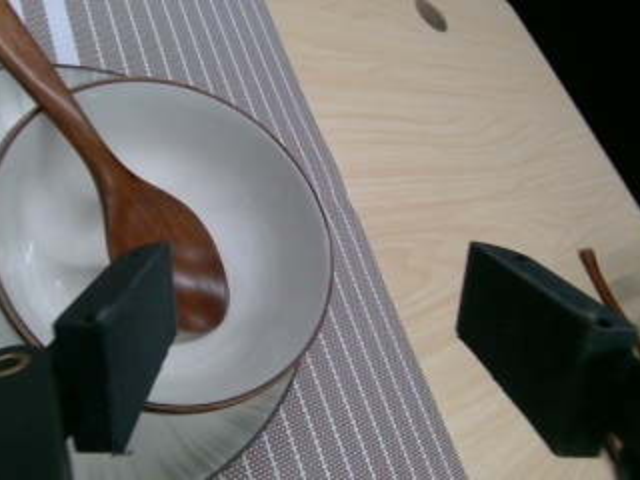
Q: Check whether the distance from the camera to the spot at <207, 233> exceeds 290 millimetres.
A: no
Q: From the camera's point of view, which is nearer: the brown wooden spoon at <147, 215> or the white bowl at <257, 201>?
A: The brown wooden spoon is nearer the lens.
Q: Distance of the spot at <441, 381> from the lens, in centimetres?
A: 28.0 centimetres.
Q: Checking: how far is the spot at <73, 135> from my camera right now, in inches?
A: The spot at <73, 135> sits about 5.0 inches away.
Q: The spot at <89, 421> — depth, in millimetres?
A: 66 millimetres from the camera.
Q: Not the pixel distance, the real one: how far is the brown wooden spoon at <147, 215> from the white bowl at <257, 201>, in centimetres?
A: It comes to 4.8 centimetres.
